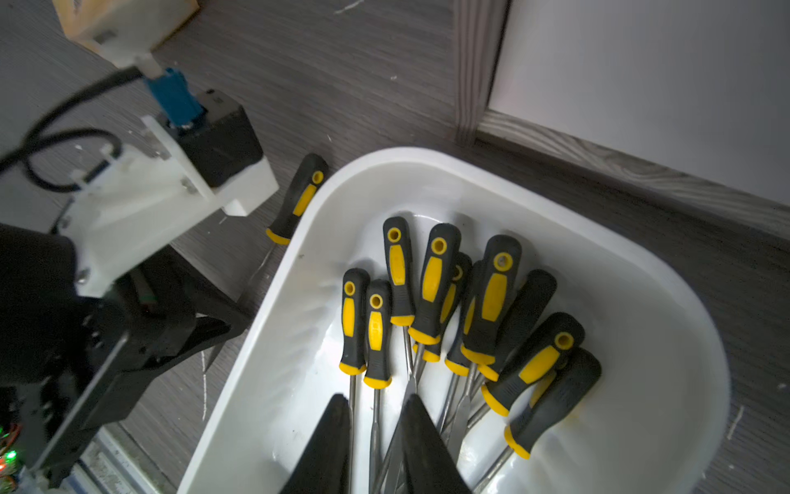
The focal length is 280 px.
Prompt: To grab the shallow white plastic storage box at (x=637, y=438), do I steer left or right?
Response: right

